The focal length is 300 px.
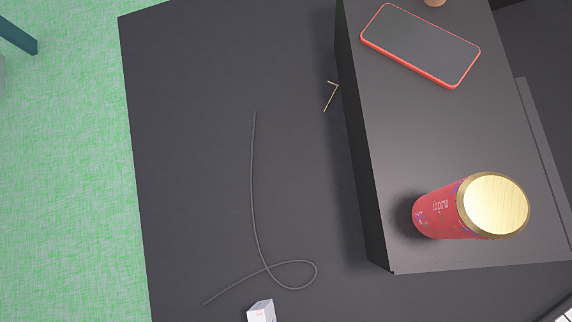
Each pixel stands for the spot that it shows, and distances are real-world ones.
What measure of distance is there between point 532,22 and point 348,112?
44.4cm

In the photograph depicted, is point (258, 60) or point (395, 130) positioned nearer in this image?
point (395, 130)

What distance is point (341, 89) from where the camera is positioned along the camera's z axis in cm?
60.1

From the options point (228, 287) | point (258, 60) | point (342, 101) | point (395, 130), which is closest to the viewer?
point (395, 130)

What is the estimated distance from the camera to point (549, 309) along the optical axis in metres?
0.480

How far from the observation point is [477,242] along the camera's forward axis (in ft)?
1.125

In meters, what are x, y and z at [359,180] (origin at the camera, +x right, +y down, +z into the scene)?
(0.127, 0.034, 0.517)

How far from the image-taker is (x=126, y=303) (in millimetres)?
1193

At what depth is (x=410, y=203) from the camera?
1.190 feet

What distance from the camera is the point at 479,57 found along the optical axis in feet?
1.304

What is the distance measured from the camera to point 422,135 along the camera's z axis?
15.02 inches

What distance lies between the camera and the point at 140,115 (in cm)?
67.4

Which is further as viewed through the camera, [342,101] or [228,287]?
[342,101]

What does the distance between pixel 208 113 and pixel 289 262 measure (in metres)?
0.358

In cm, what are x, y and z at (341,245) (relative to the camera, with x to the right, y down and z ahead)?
(10.2, 15.7, 55.0)

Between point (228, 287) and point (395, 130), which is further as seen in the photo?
point (228, 287)

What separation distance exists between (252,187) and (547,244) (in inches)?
17.61

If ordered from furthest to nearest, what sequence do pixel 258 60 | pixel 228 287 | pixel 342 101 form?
pixel 258 60
pixel 342 101
pixel 228 287

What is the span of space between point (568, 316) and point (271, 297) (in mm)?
476

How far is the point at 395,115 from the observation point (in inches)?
15.45

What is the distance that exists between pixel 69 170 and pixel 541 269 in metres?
1.686

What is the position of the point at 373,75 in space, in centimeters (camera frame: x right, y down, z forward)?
(12.1, -11.8, 41.1)

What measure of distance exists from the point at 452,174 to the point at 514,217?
14.8cm
